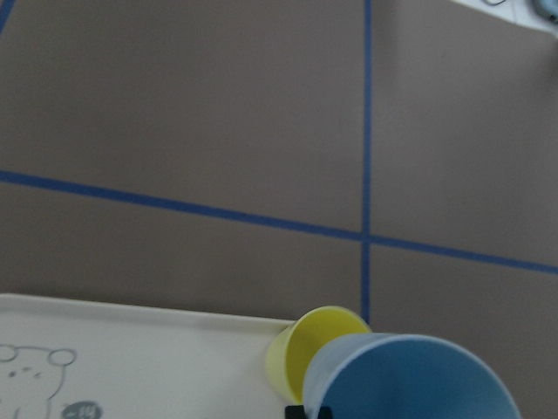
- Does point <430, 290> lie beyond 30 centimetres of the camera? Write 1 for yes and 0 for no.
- 1
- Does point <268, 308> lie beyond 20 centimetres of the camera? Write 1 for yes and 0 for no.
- 1
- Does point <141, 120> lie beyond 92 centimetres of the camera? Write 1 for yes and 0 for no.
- 0
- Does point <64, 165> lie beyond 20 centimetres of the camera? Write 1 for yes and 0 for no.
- 1
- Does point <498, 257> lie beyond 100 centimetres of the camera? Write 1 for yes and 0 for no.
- 0
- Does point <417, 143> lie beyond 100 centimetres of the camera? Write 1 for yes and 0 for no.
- 0
